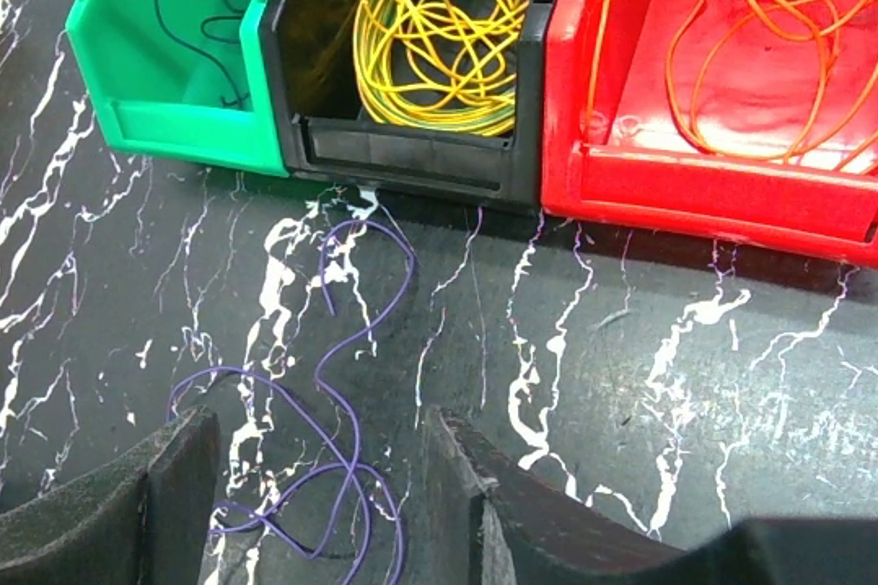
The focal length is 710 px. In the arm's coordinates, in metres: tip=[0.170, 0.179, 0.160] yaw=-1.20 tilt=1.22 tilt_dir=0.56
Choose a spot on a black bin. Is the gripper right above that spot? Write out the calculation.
Black bin: at (344, 149)
Going straight down, the gripper lands at: (502, 483)
Offset right in the image: about -0.048 m
Offset up in the image: about 0.140 m
Image right, in the arm's axes = (cos(yaw), sin(yaw)) = (cos(-1.20), sin(-1.20)) = (0.362, -0.932)
Image up, in the arm's axes = (-sin(yaw), cos(yaw)) = (0.932, 0.362)
Move = offset right * image right + offset up * image up = -0.048 * (0.362, -0.932) + 0.140 * (0.932, 0.362) = (0.113, 0.095) m
Target = tip + move = (0.170, 0.179) + (0.113, 0.095) = (0.283, 0.274) m
Length of the move = sqrt(0.113^2 + 0.095^2) = 0.148 m
Lined up (within 0.02 m)? 0.148 >= 0.02, so no
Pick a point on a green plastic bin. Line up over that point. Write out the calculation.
Green plastic bin: at (176, 70)
Going straight down, the gripper lands at: (502, 483)
Offset right in the image: about -0.163 m
Offset up in the image: about 0.234 m
Image right, in the arm's axes = (cos(yaw), sin(yaw)) = (cos(-1.20), sin(-1.20)) = (0.362, -0.932)
Image up, in the arm's axes = (-sin(yaw), cos(yaw)) = (0.932, 0.362)
Move = offset right * image right + offset up * image up = -0.163 * (0.362, -0.932) + 0.234 * (0.932, 0.362) = (0.159, 0.237) m
Target = tip + move = (0.170, 0.179) + (0.159, 0.237) = (0.329, 0.416) m
Length of the move = sqrt(0.159^2 + 0.237^2) = 0.285 m
Lined up to begin with (within 0.02 m)? 0.285 >= 0.02, so no
